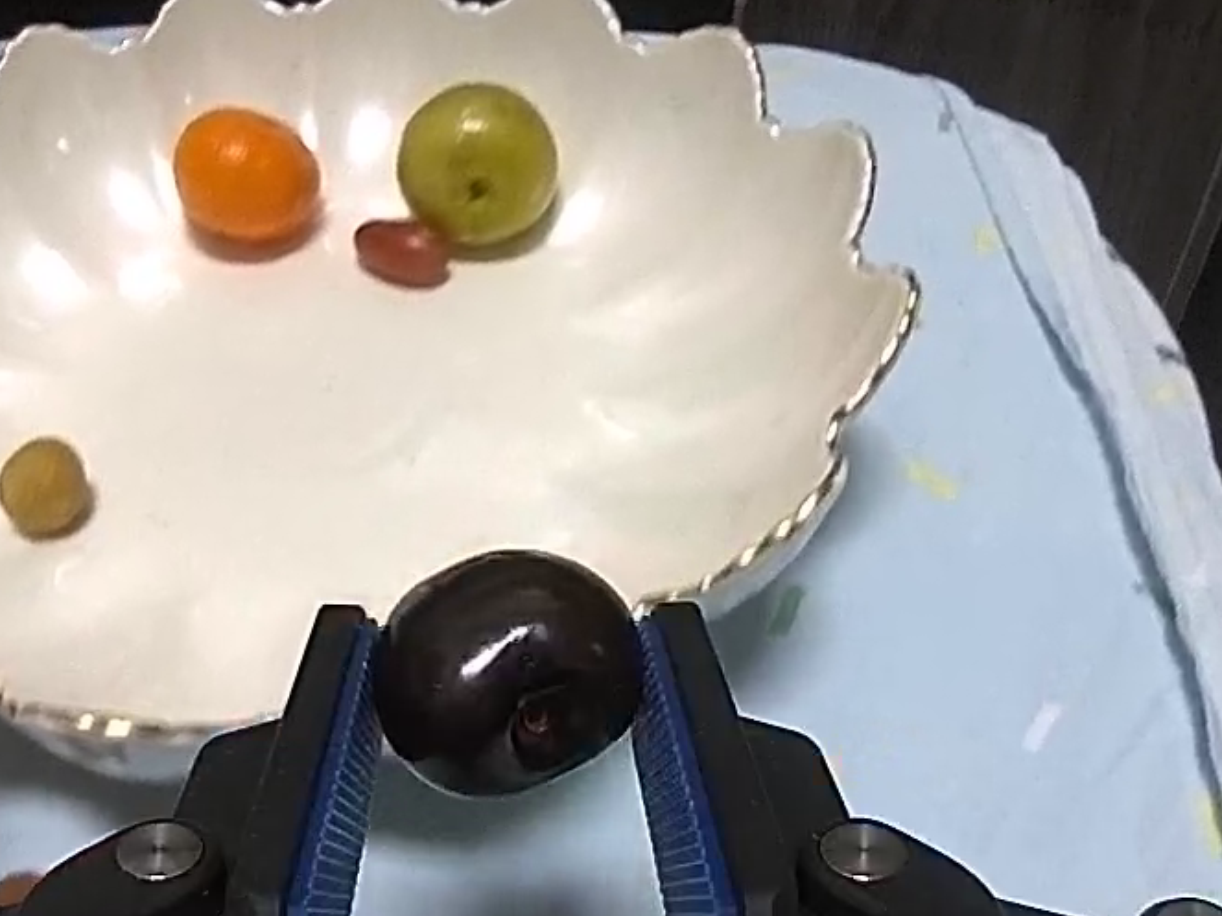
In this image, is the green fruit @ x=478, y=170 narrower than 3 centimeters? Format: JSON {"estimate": false}
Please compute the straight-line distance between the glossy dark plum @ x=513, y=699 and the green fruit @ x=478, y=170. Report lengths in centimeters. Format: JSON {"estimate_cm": 23}
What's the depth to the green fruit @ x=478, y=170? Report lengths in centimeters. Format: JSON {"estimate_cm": 32}
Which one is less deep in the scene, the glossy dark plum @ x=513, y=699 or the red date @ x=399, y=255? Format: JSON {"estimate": "glossy dark plum"}
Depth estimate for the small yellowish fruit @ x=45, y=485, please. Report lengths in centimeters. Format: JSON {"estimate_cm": 25}
